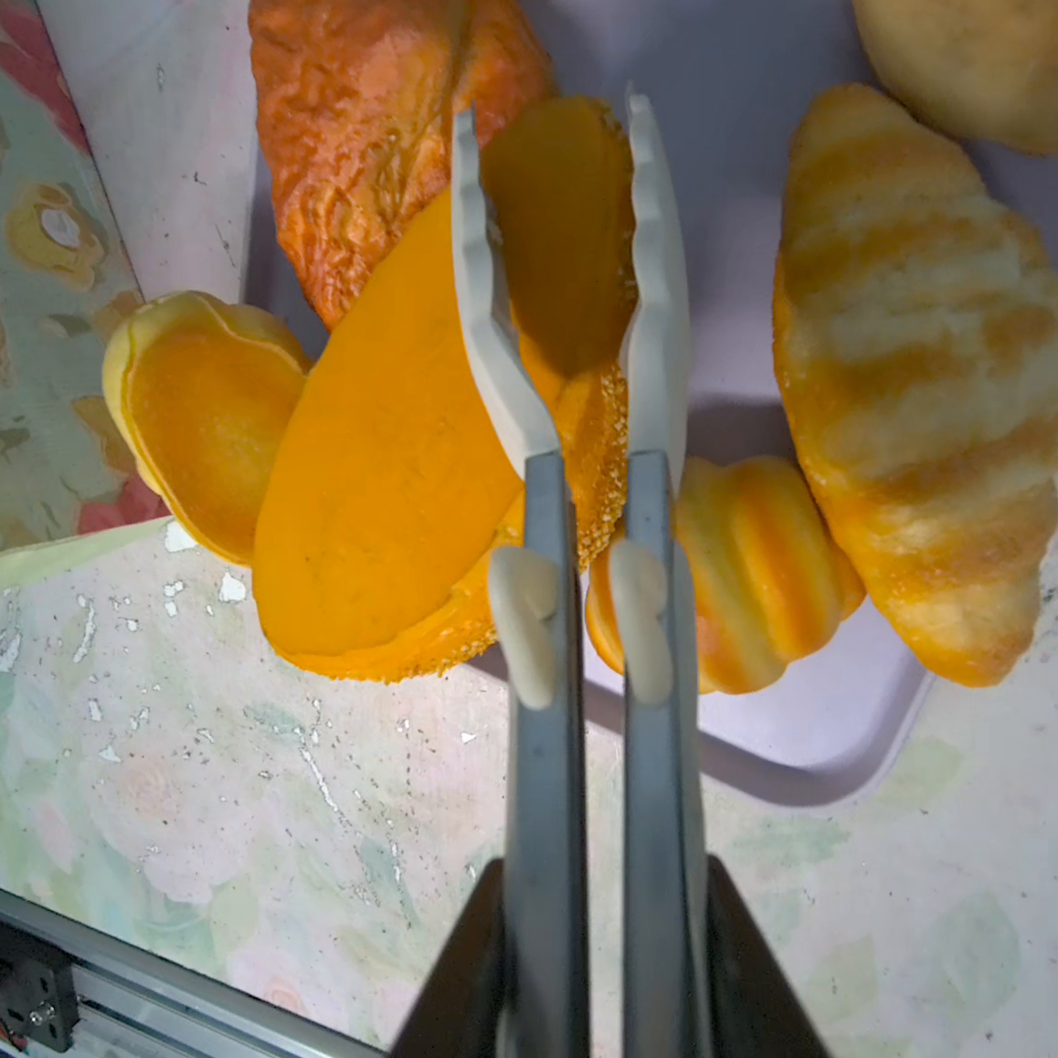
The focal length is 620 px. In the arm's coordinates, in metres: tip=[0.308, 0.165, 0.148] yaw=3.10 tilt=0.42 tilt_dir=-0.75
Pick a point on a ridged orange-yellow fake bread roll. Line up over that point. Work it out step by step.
Ridged orange-yellow fake bread roll: pixel (930, 324)
Going straight down, the gripper lands at: (685, 668)
Offset right in the image ≈ 0.053 m
Offset up in the image ≈ 0.083 m
Image right, in the arm's axes = (cos(yaw), sin(yaw)) = (cos(3.10), sin(3.10)) = (-0.999, 0.042)
Image up, in the arm's axes = (-sin(yaw), cos(yaw)) = (-0.042, -0.999)
Move = offset right × image right + offset up × image up = 0.053 × (-0.999, 0.042) + 0.083 × (-0.042, -0.999) = (-0.056, -0.081) m
New position = tip + move = (0.308, 0.165) + (-0.056, -0.081) = (0.252, 0.084) m
Length of the move = √((-0.056)² + (-0.081)²) = 0.098 m
Lined up already (within 0.02 m)? 0.098 ≥ 0.02, so no
